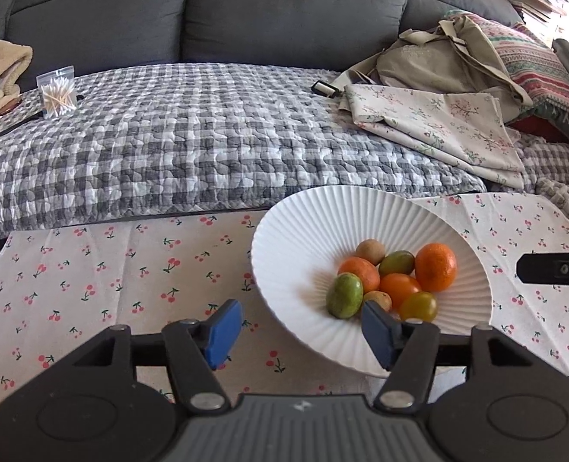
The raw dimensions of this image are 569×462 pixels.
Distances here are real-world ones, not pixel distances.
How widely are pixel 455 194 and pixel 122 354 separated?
0.431 m

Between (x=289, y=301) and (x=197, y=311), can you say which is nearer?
(x=289, y=301)

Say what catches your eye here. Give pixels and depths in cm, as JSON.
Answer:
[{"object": "white ribbed bowl", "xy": [289, 234], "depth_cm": 29.0}]

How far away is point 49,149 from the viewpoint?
328 millimetres

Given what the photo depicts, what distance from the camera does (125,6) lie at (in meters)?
0.609

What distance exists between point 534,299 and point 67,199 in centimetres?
55.6

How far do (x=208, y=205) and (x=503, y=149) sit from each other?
1.585 ft

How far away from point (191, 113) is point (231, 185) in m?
0.140

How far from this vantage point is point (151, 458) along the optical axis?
0.042m

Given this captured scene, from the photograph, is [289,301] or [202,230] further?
[202,230]

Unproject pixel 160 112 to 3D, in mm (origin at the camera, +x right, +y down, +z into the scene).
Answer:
(-174, -165, 406)

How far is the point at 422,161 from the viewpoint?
0.415 metres

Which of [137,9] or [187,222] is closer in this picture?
[187,222]

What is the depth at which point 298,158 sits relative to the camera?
378 mm

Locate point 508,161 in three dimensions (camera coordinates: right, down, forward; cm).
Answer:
(36.8, -11.5, 42.9)

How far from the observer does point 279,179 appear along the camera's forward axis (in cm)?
36.4

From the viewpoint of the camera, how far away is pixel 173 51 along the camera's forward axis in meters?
0.714

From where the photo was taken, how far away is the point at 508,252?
337 millimetres
